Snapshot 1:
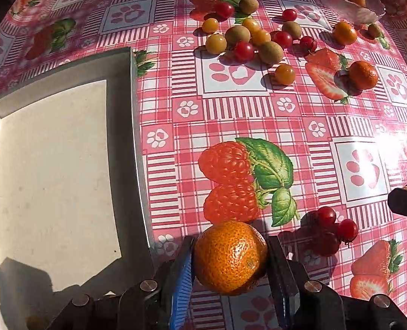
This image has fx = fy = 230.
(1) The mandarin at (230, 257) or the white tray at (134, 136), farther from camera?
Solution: white tray
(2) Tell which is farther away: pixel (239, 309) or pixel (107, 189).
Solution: pixel (107, 189)
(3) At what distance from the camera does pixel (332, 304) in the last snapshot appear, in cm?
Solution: 5.5
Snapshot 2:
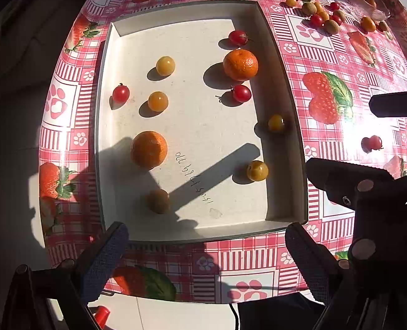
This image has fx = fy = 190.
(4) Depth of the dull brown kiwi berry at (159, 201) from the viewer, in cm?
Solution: 18.4
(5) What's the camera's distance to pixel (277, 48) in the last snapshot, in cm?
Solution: 17.8
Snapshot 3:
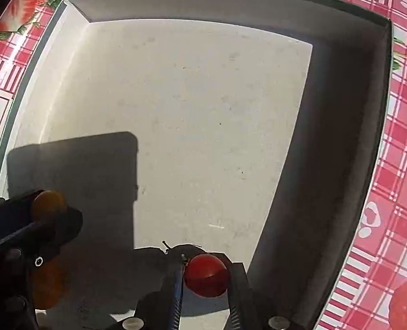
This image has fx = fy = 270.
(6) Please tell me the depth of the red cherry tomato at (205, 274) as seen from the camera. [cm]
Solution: 11.2
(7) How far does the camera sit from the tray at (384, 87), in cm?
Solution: 9.4
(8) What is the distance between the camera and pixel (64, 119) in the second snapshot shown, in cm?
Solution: 20.1
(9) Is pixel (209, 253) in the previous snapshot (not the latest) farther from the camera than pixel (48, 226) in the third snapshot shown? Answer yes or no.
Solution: yes
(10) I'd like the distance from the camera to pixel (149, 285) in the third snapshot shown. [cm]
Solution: 14.0
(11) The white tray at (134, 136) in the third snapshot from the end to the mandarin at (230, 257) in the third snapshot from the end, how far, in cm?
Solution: 12.2
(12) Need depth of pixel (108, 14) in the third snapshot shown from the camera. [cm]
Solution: 17.7
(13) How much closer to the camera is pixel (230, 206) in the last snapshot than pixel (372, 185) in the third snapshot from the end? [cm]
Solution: 6.4
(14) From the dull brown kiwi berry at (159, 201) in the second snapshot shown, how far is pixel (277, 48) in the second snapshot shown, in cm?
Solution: 21.2
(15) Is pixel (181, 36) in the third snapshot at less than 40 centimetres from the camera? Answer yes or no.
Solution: yes
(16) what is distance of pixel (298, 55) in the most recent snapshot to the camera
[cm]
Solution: 13.7
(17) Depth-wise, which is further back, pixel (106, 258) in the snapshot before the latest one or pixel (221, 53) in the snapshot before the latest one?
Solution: pixel (221, 53) in the snapshot before the latest one
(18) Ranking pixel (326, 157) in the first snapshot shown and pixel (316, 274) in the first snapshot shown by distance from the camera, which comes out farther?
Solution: pixel (326, 157) in the first snapshot shown
